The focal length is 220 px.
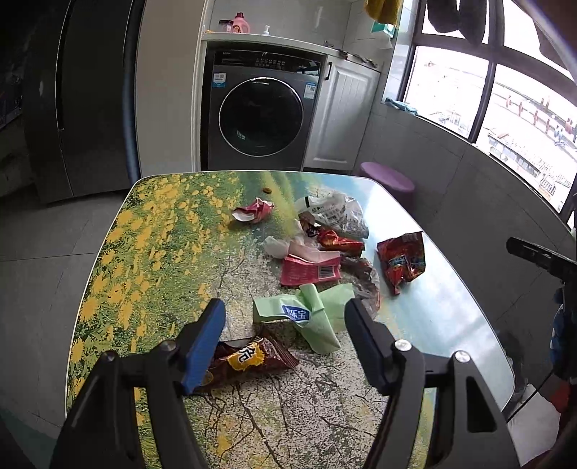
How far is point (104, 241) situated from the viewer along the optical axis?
9.93 inches

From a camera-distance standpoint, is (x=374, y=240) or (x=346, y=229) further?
(x=374, y=240)

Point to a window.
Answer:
(505, 101)

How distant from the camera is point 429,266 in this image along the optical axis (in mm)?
324

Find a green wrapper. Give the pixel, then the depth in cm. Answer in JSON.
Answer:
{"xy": [310, 318], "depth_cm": 19.3}

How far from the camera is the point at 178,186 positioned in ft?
1.27

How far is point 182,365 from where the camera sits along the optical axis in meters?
0.06

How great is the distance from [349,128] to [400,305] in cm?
139.4

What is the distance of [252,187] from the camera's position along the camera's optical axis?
1.359ft

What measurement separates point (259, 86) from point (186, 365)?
1259 mm

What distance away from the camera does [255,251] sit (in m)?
0.29

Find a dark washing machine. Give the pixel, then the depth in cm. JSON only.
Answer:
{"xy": [261, 112], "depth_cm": 107.1}

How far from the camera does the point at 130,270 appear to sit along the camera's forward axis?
23.1cm

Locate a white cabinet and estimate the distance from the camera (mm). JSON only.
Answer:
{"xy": [343, 115], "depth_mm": 1239}

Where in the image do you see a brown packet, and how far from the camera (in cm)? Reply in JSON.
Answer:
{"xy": [252, 357], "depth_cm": 15.8}

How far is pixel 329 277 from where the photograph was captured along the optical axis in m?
0.26

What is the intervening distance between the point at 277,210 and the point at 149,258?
0.705 feet

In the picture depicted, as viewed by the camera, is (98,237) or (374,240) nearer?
(374,240)

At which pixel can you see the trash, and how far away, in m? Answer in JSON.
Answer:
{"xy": [317, 260], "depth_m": 0.263}

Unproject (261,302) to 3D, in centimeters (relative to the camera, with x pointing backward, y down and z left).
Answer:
(-18.6, 5.2, 2.1)

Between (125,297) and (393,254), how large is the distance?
351 mm

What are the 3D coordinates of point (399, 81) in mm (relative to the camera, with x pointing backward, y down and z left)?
(-1031, -1073, -752)

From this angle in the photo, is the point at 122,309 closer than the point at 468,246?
Yes
